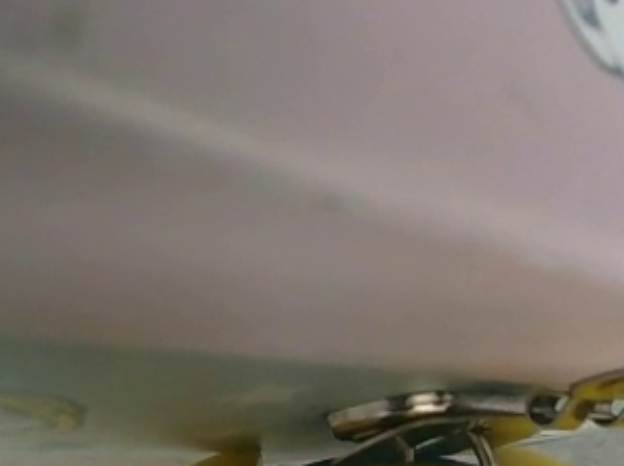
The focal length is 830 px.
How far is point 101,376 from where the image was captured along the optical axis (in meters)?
0.063

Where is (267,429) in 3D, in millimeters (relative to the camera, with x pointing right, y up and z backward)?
(-4, -20, -84)

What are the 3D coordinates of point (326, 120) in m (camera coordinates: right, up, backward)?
(0.001, 0.005, -0.039)

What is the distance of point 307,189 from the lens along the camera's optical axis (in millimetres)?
40

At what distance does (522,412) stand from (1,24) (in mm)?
63

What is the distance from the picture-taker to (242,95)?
37mm

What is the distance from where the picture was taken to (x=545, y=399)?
0.082 meters

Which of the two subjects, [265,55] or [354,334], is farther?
[354,334]

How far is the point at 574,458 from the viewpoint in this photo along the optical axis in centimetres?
28.1

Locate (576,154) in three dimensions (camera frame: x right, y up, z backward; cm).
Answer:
(1.8, 0.5, -5.4)

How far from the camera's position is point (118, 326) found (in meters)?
0.052

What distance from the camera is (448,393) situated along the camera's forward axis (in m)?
0.076

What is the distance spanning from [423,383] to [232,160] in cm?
4.1

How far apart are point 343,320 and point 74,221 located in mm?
21

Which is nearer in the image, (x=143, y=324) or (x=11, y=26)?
(x=11, y=26)

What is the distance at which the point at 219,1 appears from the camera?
36 mm

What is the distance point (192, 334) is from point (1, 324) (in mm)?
12

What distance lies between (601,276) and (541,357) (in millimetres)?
17

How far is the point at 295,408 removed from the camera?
76mm

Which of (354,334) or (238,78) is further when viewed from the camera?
(354,334)
